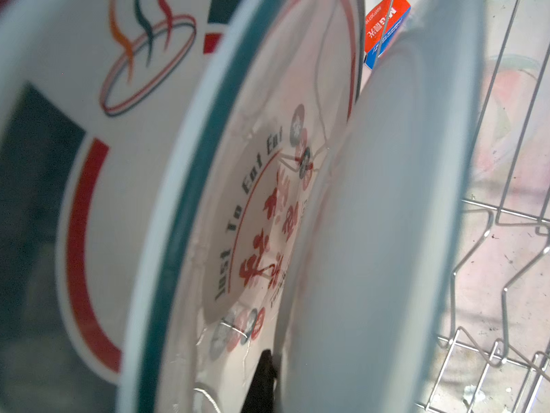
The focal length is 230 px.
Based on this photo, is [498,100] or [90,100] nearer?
[90,100]

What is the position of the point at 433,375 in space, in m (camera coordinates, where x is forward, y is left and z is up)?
(0.208, -0.155, -0.153)

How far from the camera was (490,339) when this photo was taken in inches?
7.92

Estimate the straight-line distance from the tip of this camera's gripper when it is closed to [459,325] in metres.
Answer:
0.214

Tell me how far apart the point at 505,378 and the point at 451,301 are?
83 millimetres

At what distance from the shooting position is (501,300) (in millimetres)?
198

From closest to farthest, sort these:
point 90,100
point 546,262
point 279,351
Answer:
1. point 90,100
2. point 279,351
3. point 546,262

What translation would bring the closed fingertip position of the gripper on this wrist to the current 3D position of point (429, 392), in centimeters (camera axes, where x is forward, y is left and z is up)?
(11.2, -14.5, -10.6)

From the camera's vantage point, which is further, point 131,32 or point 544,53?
point 544,53

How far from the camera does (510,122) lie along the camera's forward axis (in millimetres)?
200

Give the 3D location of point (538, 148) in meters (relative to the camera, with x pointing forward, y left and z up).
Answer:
(0.196, -0.226, 0.046)

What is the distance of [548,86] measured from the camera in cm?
19.6

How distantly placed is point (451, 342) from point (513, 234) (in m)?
0.107

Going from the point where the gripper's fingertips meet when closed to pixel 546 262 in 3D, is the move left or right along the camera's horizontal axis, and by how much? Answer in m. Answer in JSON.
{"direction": "right", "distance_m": 0.238}

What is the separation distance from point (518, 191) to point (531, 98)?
73 millimetres

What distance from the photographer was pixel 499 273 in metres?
0.200

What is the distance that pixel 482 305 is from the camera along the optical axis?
0.202 m

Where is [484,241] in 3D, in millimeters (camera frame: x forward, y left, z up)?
(203, -191, -30)

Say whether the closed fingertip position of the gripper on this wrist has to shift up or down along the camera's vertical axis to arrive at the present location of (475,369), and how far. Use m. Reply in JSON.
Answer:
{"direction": "down", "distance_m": 0.086}

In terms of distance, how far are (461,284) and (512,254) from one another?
0.158 ft

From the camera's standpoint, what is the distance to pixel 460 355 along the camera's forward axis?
0.205 m

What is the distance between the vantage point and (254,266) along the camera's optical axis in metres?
0.112

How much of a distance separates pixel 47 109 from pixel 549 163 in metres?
0.317

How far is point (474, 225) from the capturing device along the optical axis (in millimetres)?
204

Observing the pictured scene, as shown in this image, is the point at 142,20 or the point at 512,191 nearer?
the point at 142,20

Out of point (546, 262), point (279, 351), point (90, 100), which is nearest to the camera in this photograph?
point (90, 100)

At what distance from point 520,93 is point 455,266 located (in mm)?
148
